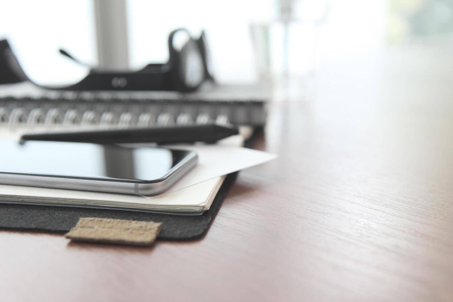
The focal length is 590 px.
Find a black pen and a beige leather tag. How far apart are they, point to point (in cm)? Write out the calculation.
Black pen: at (142, 134), depth: about 35.6 cm
Beige leather tag: at (115, 231), depth: about 25.2 cm
Gap across the image: about 4.4 cm
Depth gap = 35.6 - 25.2 = 10.4 cm
Straight-line distance = sqrt(gap across the image^2 + depth gap^2) = sqrt(4.4^2 + 10.4^2) = 11.3 cm
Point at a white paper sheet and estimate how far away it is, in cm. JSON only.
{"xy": [218, 162], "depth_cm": 32.9}
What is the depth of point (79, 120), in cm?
43.0
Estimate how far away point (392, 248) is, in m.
0.247
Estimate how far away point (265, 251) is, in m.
0.246
